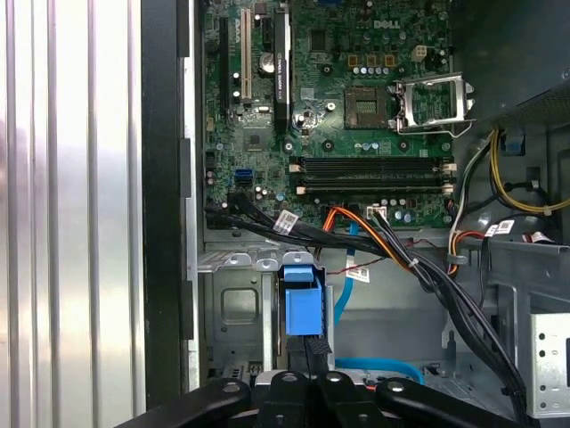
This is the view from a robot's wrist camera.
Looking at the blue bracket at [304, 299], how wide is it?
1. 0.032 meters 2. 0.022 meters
2. 0.022 meters
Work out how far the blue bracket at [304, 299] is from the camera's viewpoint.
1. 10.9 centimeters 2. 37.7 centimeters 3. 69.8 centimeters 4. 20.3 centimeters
4. 20.3 centimeters
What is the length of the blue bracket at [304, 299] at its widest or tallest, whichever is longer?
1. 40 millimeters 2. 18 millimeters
1. 40 millimeters
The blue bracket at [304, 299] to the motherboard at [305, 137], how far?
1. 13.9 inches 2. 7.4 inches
2. 7.4 inches
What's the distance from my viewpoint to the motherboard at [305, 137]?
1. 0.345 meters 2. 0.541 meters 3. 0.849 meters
1. 0.345 meters
